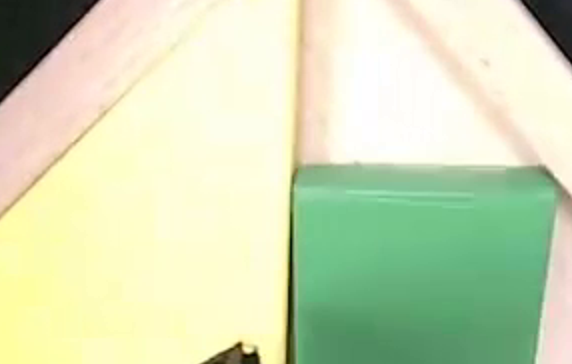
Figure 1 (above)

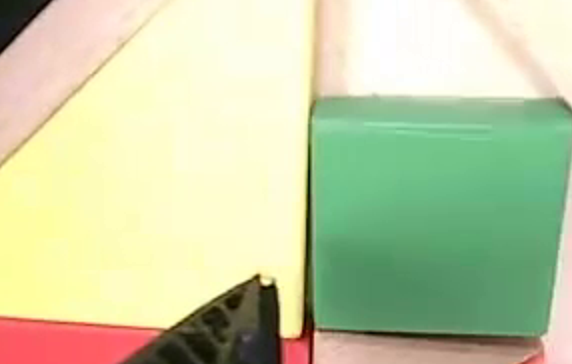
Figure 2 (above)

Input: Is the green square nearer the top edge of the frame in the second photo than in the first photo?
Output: yes
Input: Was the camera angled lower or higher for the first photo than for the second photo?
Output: higher
